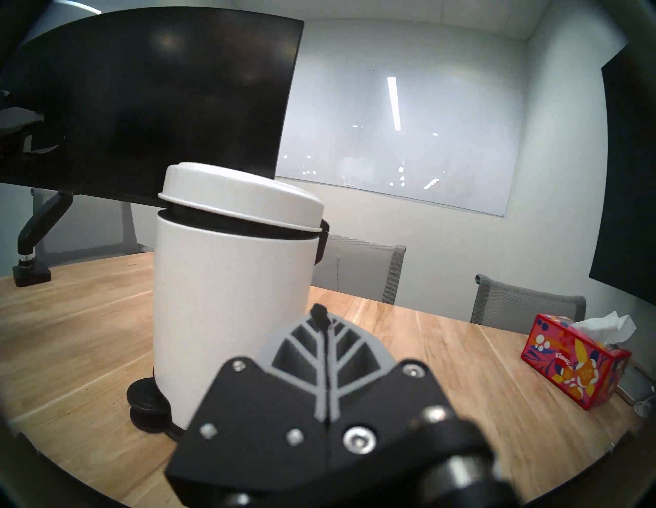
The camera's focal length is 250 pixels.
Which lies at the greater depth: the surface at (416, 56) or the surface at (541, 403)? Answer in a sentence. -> Given the surface at (416, 56) and the surface at (541, 403), the farther one from the lens is the surface at (416, 56).
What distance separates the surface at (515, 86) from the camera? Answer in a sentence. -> The surface at (515, 86) appears at a camera distance of 1.895 metres.
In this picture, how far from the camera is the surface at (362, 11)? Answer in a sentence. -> The camera is separated from the surface at (362, 11) by 2.108 metres.
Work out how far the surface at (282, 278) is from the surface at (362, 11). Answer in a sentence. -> The straight-line distance between the surface at (282, 278) and the surface at (362, 11) is 3.080 metres.
